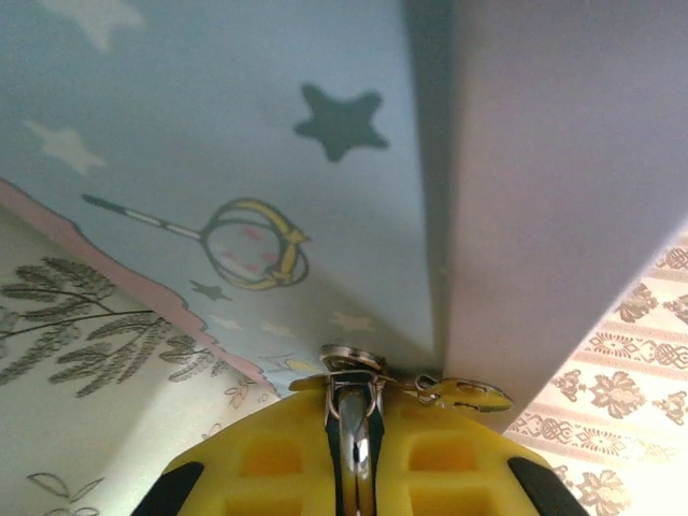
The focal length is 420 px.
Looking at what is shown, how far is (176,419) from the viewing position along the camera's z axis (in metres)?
0.108

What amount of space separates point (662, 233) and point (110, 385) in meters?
0.098

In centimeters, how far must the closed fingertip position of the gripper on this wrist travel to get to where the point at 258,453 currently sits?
2.9

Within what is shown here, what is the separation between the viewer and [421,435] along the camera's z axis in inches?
2.80

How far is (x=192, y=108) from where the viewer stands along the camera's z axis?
45 millimetres

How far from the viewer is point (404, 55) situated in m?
0.038

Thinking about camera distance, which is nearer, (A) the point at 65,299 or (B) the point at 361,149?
(B) the point at 361,149

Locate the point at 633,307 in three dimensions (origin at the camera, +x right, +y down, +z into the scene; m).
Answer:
(0.425, 0.073, 0.616)

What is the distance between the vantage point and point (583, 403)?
61.7cm

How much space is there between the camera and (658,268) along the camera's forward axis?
615 mm

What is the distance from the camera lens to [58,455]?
0.250 ft

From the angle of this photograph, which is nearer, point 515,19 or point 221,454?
point 515,19

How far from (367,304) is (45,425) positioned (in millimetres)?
60

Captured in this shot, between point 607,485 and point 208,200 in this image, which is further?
point 607,485

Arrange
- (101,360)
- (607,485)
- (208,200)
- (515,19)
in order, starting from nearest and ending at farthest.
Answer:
(515,19) → (208,200) → (101,360) → (607,485)

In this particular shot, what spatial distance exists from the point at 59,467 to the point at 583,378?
0.694 meters

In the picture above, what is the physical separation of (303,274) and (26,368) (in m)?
0.048

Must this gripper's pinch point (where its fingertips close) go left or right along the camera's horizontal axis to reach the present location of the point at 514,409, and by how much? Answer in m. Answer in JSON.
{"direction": "right", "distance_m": 0.033}

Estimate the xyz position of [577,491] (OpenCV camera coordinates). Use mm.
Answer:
(334, 339, 602)

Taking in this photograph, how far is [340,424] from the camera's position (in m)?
0.071

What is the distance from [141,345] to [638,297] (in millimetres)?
711

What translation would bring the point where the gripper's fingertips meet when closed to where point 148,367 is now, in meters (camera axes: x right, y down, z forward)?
(-0.047, -0.010, 0.002)

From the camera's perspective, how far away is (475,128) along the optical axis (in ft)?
0.139

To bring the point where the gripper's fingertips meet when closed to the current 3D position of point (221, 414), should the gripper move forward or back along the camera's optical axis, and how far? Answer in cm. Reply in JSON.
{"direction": "forward", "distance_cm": 3.5}

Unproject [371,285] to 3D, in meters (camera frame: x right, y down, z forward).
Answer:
(0.004, 0.004, 0.066)

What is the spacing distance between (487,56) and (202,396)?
112 mm

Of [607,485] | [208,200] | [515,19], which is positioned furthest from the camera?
[607,485]
